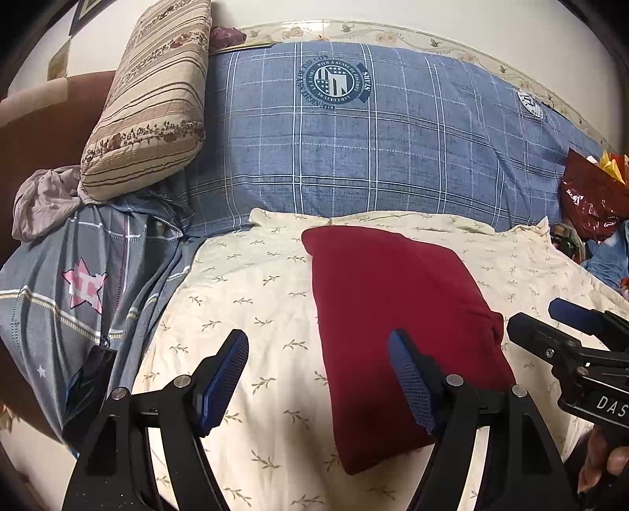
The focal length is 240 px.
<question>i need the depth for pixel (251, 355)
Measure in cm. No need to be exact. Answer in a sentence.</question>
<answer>That's 25 cm.</answer>
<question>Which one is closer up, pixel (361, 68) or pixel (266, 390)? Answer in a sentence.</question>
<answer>It's pixel (266, 390).</answer>
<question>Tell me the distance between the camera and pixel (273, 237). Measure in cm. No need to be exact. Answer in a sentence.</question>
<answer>I'd say 47 cm.</answer>
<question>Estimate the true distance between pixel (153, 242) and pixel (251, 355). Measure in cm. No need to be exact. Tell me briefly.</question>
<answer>Roughly 36 cm.</answer>
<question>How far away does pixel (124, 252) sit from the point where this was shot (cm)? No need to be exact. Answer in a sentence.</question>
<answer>The camera is 37 cm from pixel (124, 252).</answer>
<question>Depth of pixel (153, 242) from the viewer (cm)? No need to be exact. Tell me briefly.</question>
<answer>43 cm from the camera.</answer>
